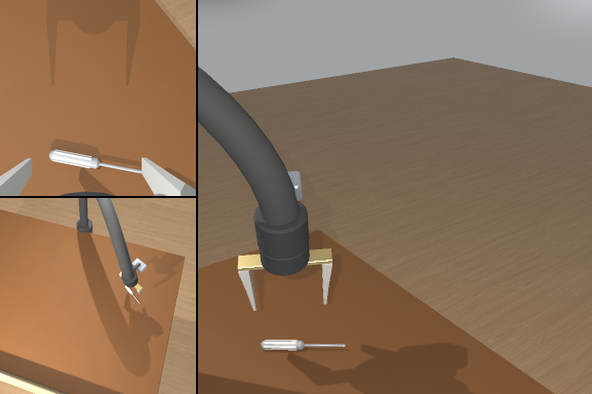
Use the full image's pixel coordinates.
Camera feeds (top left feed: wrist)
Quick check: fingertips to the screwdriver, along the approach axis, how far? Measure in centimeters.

Around 5.9 centimeters forward.

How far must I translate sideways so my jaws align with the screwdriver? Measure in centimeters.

For the screwdriver: 0.5 centimeters to the left.

